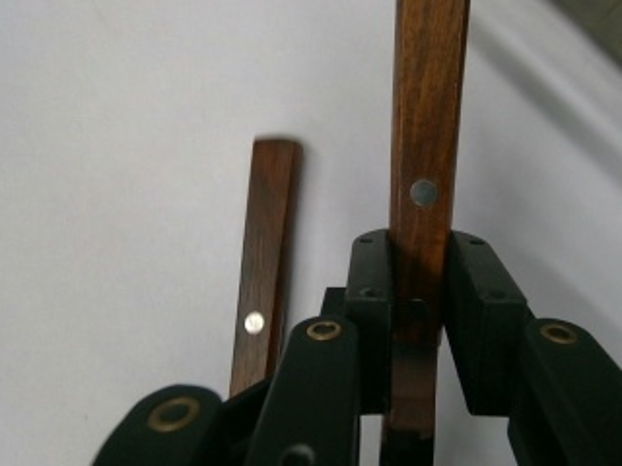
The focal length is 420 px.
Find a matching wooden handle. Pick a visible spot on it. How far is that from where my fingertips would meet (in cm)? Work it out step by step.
Where the fingertips would meet: pixel (408, 257), depth ≈ 11.2 cm
Matching wooden handle: pixel (267, 241), depth ≈ 13.3 cm
Ahead = object depth - fingertip depth = 13.3 - 11.2 = 2.1 cm
Right of the fingertips ≈ -4.3 cm
Down from the fingertips ≈ -0.4 cm
Total distance = √(ahead² + right² + down²) = √(2.1² + (-4.3)² + (-0.4)²) = 4.8 cm
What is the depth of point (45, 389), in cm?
14.0
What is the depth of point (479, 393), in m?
0.074
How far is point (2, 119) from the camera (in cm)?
15.4
